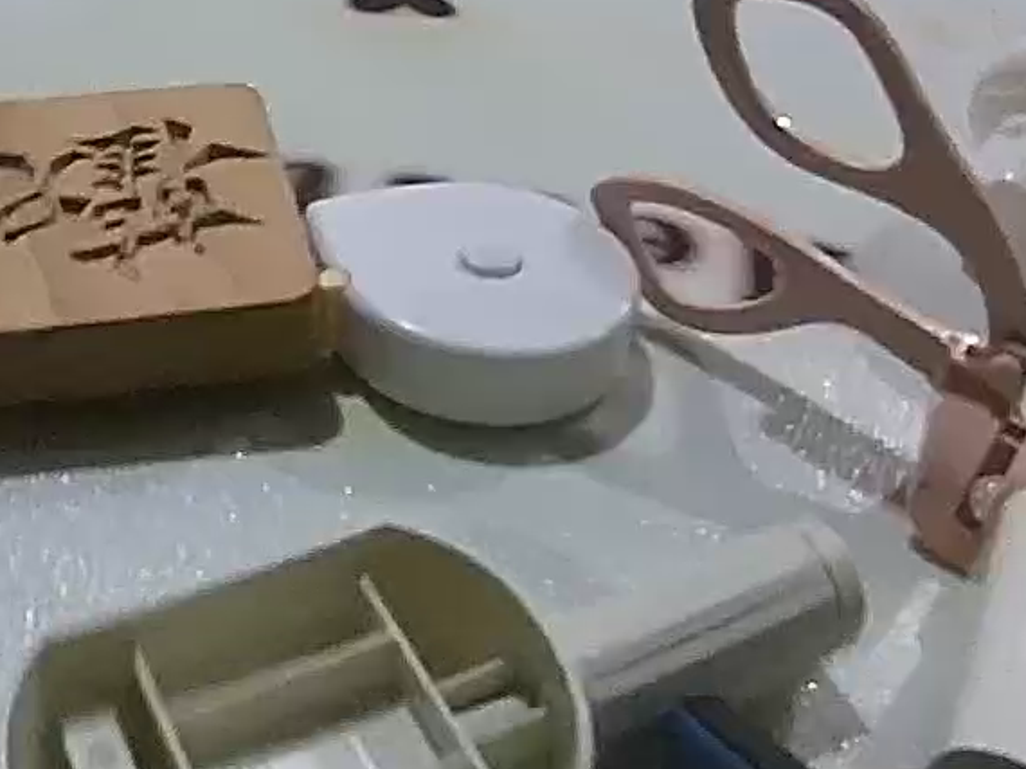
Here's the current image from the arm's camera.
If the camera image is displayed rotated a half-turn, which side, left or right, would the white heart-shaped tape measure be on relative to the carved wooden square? left
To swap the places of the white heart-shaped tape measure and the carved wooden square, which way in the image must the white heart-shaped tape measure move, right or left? left
